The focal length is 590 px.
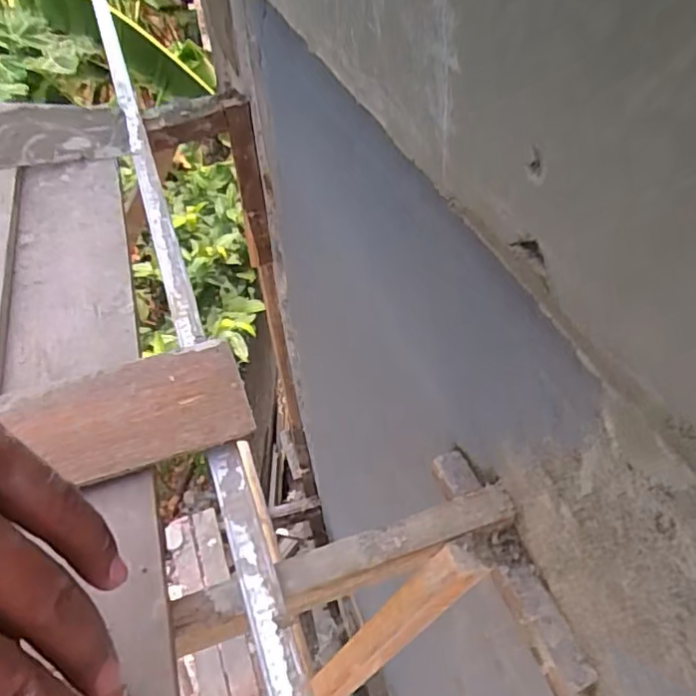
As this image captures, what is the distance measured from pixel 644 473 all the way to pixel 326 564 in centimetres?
33.6

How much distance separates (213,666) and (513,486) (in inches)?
82.51

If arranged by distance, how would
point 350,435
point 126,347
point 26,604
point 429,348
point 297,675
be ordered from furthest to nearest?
point 350,435
point 429,348
point 126,347
point 297,675
point 26,604

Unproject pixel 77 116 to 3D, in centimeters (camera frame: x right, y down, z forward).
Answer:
(-52.3, -44.8, 114.0)

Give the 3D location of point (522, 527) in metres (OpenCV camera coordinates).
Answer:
(0.192, 0.198, 0.648)

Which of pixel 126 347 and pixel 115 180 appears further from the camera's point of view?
pixel 115 180

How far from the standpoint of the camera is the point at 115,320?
852 millimetres

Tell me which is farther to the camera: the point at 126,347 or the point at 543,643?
the point at 126,347

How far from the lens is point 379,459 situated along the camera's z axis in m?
2.472

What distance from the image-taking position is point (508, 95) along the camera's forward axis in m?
0.345

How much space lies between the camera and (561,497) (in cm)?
54.6

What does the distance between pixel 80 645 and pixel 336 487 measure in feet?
7.964

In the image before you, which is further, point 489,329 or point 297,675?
point 489,329

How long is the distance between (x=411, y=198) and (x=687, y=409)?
1.286m

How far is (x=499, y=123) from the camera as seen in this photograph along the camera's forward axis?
14.21 inches

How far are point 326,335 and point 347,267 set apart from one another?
0.348 metres

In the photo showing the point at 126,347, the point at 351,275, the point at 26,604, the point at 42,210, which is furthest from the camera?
the point at 351,275

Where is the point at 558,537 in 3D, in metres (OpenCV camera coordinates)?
(0.205, 0.185, 0.572)

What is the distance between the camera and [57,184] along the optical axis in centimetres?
112.4

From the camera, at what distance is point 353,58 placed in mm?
546

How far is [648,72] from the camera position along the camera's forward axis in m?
0.251

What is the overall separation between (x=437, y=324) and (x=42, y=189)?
1.270 meters

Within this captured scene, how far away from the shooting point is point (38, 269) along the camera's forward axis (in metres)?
0.939
